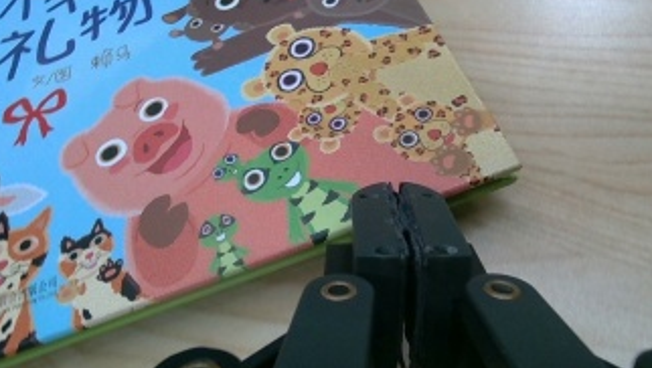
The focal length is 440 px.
- What distance is point (215, 92) from the camera at? Report lengths in mm.
- About 132 mm.
- What's the depth of point (594, 35) in this frame? Report lengths in mm.
- About 140 mm.
- I'd like to know the distance between point (412, 292) and point (436, 265). Report lengths in mm.
- About 7 mm.
- please estimate depth for point (144, 286)
Report lengths in mm.
- About 100 mm.
